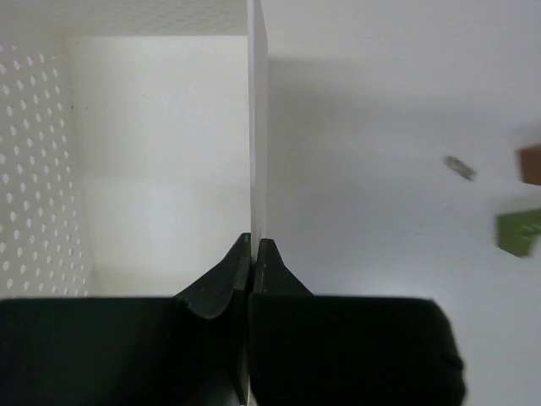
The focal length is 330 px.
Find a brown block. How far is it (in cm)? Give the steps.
Position in the image: (530, 156)
Edges: (530, 147), (530, 183)
Apparent span = 183 - 147 = 36 px
Physical span ≈ 3.0 cm
Distance from the camera = focal length · physical span / apparent span = 330 · 3.0 / 36 = 27.5 cm
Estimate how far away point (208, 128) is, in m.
0.19
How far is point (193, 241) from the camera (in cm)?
20.9
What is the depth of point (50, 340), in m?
0.03
